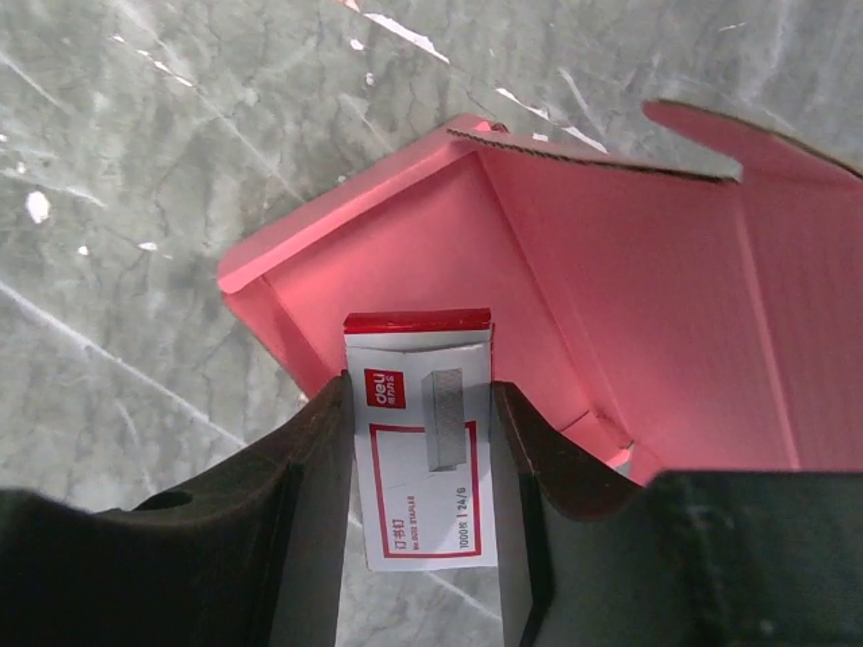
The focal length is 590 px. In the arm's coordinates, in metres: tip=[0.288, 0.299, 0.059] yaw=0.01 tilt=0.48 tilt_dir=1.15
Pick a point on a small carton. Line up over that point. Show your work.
Small carton: at (417, 353)
Spot straight below the gripper: (427, 394)
Gap right in the image ≈ -0.004 m
Gap up in the image ≈ 0.017 m
Image right, in the arm's axes = (cos(yaw), sin(yaw)) = (cos(0.01), sin(0.01)) = (1.000, 0.010)
Image up, in the arm's axes = (-sin(yaw), cos(yaw)) = (-0.010, 1.000)
Move = gap right × image right + gap up × image up = -0.004 × (1.000, 0.010) + 0.017 × (-0.010, 1.000) = (-0.004, 0.017) m
New position = tip + move = (0.288, 0.299) + (-0.004, 0.017) = (0.284, 0.316) m
Length of the move = √((-0.004)² + 0.017²) = 0.017 m
Lined up before the move (within 0.02 m)? 0.017 < 0.02, so yes
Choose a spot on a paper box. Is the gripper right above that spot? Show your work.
Paper box: at (727, 302)
Spot straight below the gripper: (427, 394)
Gap right in the image ≈ 0.044 m
Gap up in the image ≈ 0.041 m
Image right, in the arm's axes = (cos(yaw), sin(yaw)) = (cos(0.01), sin(0.01)) = (1.000, 0.010)
Image up, in the arm's axes = (-sin(yaw), cos(yaw)) = (-0.010, 1.000)
Move = gap right × image right + gap up × image up = 0.044 × (1.000, 0.010) + 0.041 × (-0.010, 1.000) = (0.044, 0.041) m
New position = tip + move = (0.288, 0.299) + (0.044, 0.041) = (0.332, 0.340) m
Length of the move = √(0.044² + 0.041²) = 0.060 m
Lined up (within 0.02 m)? 0.060 ≥ 0.02, so no
